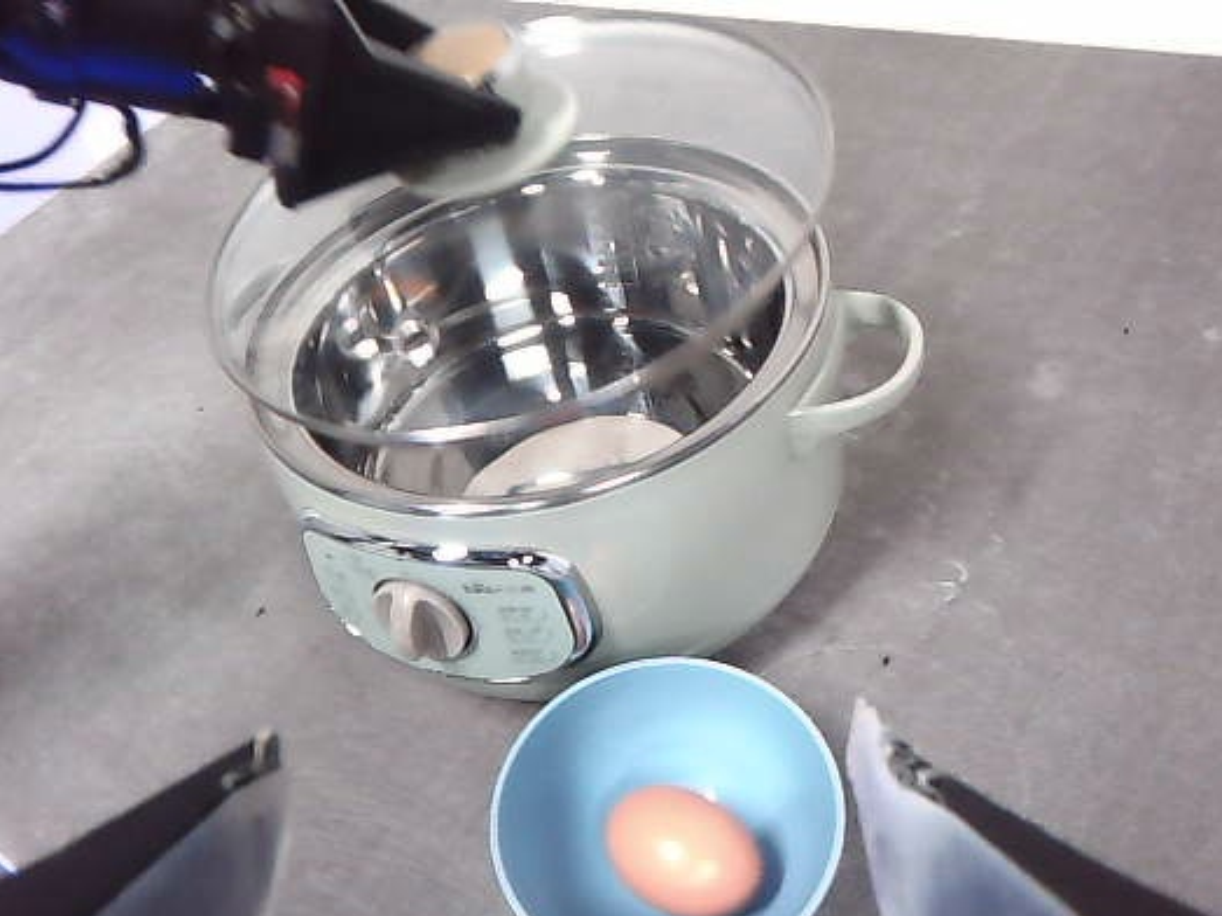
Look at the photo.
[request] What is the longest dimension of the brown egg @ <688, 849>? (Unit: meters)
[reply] Around 0.059 meters long.
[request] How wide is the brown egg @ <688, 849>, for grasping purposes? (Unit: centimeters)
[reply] 4.2 centimeters
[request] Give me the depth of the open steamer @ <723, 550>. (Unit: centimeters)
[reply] Around 38.5 centimeters.
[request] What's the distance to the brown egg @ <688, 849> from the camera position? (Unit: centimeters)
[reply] 36.3 centimeters, roughly.
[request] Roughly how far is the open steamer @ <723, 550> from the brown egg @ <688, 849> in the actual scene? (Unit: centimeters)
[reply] Just about 10.7 centimeters.
